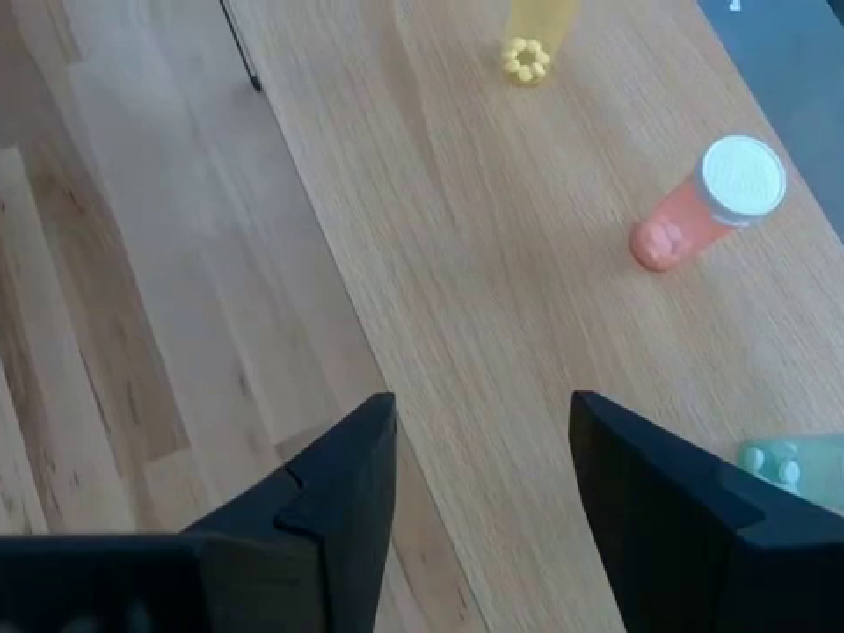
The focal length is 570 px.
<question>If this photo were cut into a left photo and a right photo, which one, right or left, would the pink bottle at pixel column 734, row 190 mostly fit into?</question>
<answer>Right.</answer>
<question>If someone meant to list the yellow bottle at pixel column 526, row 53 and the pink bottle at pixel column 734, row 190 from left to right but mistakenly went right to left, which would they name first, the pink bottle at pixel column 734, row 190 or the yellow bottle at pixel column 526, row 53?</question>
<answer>The pink bottle.</answer>
